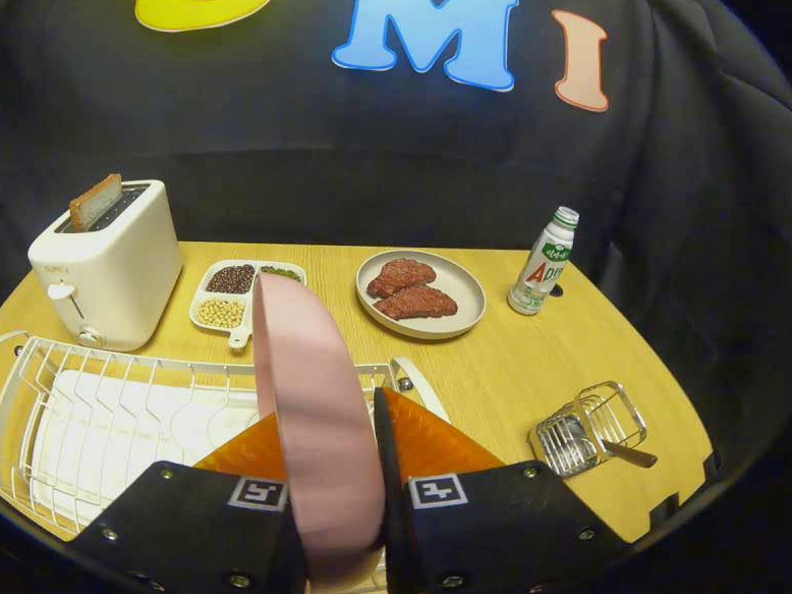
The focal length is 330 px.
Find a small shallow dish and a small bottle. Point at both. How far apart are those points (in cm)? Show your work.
Small shallow dish: at (454, 282), depth: about 57.0 cm
Small bottle: at (550, 255), depth: about 44.8 cm
Gap in the image plane: about 13.4 cm
Depth gap = 57.0 - 44.8 = 12.2 cm
Total distance = sqrt(gap in the image plane^2 + depth gap^2) = sqrt(13.4^2 + 12.2^2) = 18.1 cm
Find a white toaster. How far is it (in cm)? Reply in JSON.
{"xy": [106, 267], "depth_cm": 28.1}
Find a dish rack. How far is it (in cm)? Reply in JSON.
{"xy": [102, 413], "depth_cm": 25.0}
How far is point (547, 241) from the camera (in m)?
0.446
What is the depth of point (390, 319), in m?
0.443
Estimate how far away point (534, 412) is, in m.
0.327
